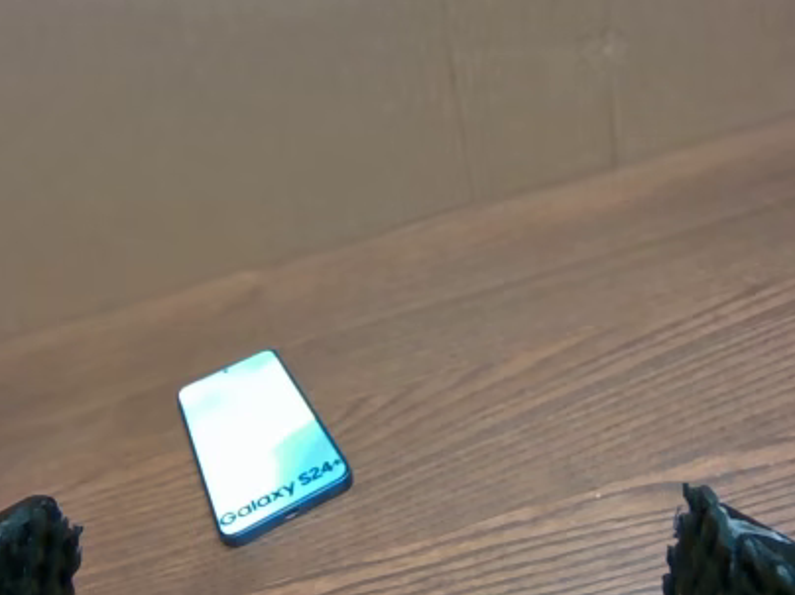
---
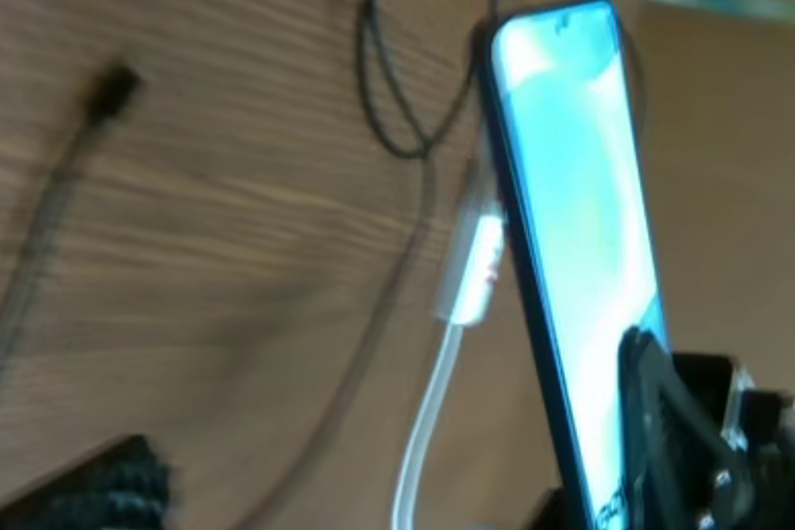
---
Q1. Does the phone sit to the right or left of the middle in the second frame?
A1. right

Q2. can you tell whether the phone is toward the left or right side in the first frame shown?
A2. left

